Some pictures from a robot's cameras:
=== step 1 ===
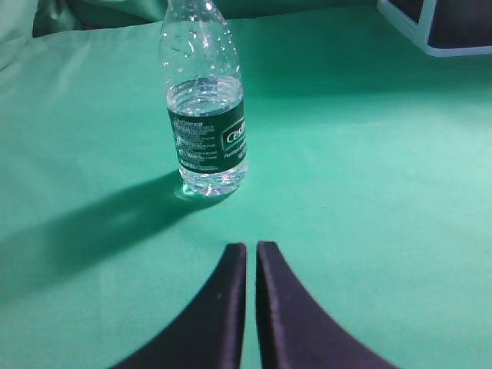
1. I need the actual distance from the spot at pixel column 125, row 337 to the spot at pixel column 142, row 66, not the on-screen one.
About 40.9 centimetres
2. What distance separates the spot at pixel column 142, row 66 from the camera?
About 54.7 centimetres
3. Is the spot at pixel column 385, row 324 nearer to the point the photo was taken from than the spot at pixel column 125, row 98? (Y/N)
Y
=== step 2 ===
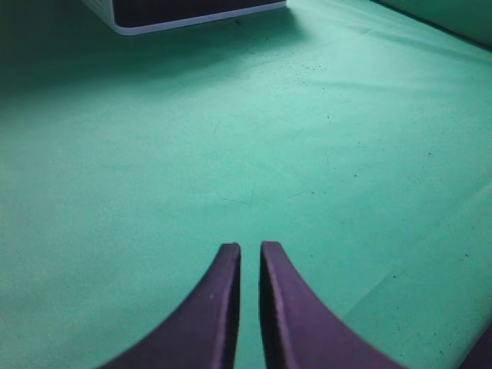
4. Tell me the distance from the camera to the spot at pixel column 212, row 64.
About 53.1 centimetres
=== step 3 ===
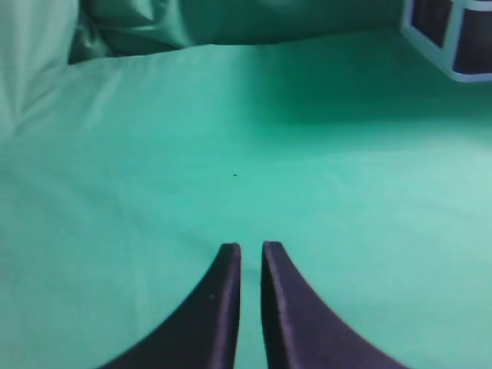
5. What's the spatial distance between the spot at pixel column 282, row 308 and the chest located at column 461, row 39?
About 54.5 centimetres
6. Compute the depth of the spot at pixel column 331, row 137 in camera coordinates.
About 43.8 centimetres
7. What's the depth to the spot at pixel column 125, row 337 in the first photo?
About 23.5 centimetres
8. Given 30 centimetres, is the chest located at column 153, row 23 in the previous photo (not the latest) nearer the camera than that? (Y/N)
N
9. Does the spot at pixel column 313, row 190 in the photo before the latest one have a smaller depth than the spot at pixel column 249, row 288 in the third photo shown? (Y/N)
N
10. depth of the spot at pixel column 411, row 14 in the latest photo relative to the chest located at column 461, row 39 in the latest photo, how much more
About 15.8 centimetres
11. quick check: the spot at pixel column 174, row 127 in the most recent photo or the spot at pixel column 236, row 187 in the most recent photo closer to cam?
The spot at pixel column 236, row 187 in the most recent photo
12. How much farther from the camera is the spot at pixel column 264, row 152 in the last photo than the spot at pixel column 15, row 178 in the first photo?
6.4 centimetres
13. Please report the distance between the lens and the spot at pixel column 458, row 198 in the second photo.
About 40.0 centimetres
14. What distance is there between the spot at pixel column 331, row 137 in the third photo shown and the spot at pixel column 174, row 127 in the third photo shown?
About 19.8 centimetres
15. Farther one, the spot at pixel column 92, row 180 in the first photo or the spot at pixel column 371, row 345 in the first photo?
The spot at pixel column 92, row 180 in the first photo
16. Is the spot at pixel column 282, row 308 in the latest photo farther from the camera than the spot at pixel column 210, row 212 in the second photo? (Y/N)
N
